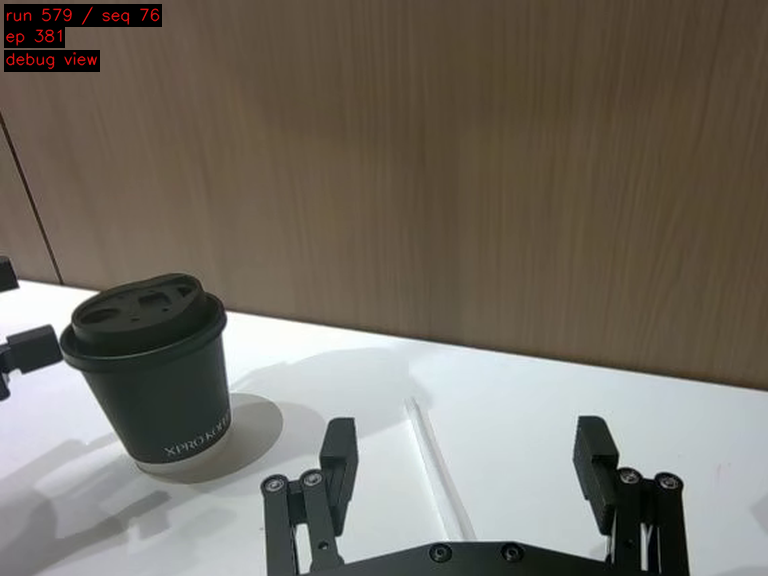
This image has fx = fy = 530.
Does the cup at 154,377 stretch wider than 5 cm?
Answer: Yes
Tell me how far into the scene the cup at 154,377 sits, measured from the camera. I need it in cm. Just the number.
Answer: 28.9
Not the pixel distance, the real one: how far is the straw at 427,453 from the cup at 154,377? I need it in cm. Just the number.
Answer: 16.9
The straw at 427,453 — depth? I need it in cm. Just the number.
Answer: 34.5
